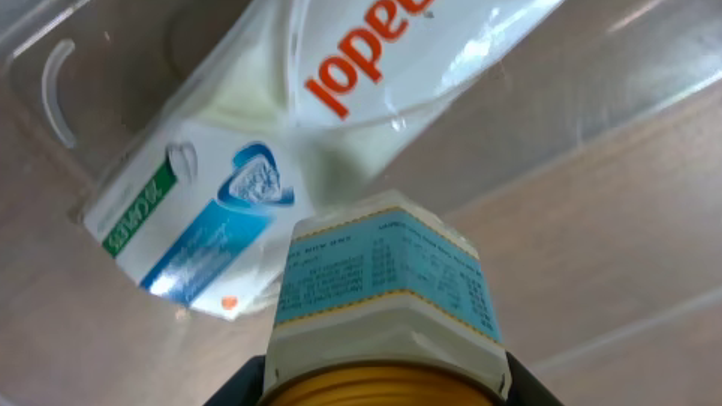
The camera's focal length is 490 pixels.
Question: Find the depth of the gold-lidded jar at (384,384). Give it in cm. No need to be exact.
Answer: Approximately 7 cm.

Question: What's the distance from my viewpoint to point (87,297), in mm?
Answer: About 181 mm from the camera.

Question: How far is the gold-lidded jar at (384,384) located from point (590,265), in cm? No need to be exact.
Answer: Somewhere around 14 cm.

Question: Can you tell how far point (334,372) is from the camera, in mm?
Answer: It's about 70 mm away.

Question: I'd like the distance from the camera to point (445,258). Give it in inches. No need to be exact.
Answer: Its depth is about 4 in.

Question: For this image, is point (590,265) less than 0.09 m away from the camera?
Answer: No.

